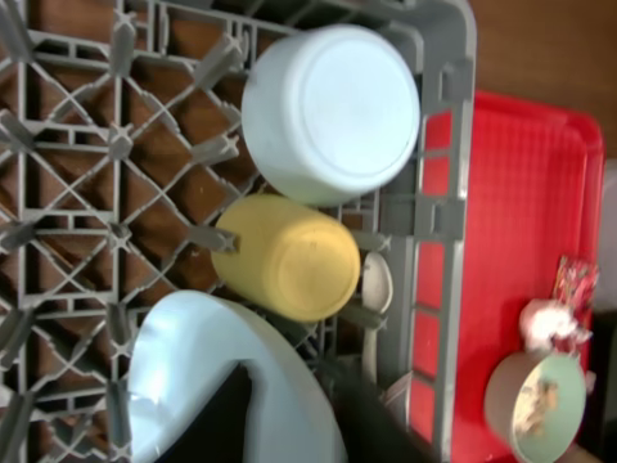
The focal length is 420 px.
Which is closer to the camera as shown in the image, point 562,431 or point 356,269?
point 356,269

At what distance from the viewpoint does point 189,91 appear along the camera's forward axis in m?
0.278

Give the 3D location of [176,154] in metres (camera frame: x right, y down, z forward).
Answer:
(-0.092, -0.053, 0.289)

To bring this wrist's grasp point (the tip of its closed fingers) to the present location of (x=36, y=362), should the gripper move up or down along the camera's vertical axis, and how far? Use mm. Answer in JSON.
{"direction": "down", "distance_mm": 47}

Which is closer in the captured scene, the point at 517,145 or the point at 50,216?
the point at 50,216

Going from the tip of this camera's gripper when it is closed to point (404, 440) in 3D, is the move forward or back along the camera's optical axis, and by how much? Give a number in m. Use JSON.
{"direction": "back", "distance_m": 0.035}

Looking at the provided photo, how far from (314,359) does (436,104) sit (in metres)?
0.217

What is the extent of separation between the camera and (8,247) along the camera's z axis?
215mm

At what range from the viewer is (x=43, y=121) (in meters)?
0.241

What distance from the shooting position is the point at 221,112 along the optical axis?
0.298 metres

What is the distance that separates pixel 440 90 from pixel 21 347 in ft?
1.048

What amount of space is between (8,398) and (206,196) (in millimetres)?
175

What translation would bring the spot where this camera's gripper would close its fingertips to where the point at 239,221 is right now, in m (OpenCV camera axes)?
(-0.037, -0.040, 0.151)

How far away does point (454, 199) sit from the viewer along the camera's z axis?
28.6 centimetres

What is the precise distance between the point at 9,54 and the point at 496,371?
50.0 centimetres

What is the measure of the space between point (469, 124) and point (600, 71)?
13.79 inches

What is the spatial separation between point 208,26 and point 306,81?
10.8cm

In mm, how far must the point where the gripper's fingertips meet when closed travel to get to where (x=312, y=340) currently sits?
252

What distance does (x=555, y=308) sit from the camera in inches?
17.73

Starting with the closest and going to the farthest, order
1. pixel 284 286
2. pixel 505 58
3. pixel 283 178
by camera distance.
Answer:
pixel 284 286, pixel 283 178, pixel 505 58

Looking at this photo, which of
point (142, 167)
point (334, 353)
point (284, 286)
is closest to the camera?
point (284, 286)

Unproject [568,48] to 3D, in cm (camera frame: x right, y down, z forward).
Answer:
(29.5, -20.7, 47.5)

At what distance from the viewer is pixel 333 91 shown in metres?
0.236

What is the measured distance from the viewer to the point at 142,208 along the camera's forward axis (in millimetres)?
272

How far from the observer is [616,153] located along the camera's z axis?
0.533m

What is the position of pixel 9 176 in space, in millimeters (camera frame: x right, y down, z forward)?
(-179, -33, 242)

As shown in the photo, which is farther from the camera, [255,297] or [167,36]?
[167,36]
